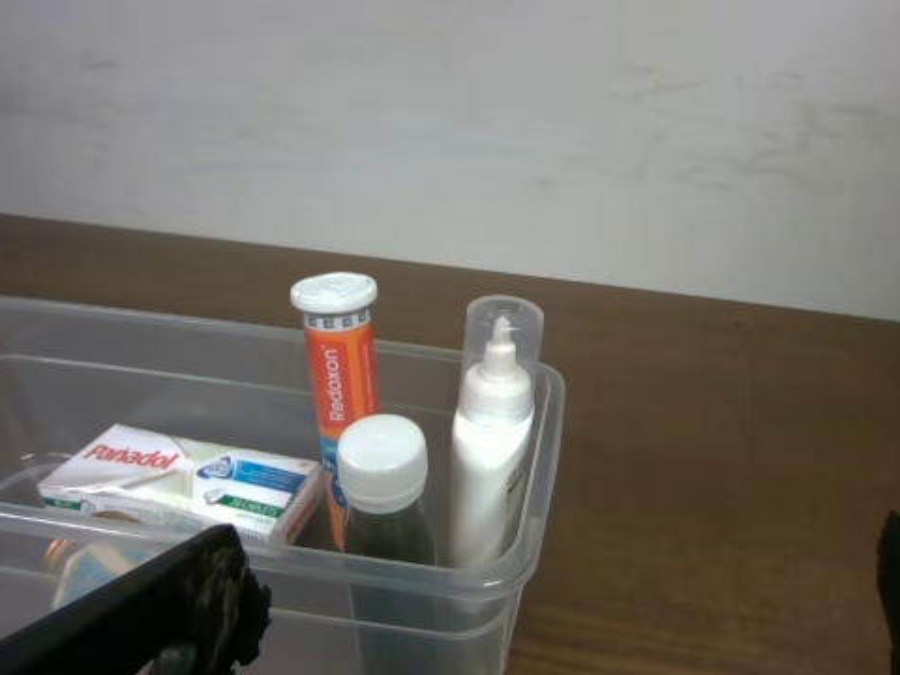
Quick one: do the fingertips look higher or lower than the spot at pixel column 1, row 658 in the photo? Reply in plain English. In the photo, the fingertips appear higher than the spot at pixel column 1, row 658.
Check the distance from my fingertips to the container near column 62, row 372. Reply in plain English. Something like 35 cm.
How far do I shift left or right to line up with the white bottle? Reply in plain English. 2 cm to the left, approximately.
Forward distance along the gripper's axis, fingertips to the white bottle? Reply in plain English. 13 cm along the approach axis.
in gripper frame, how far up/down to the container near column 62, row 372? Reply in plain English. You'd move 8 cm down.
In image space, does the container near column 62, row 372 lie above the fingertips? Yes.
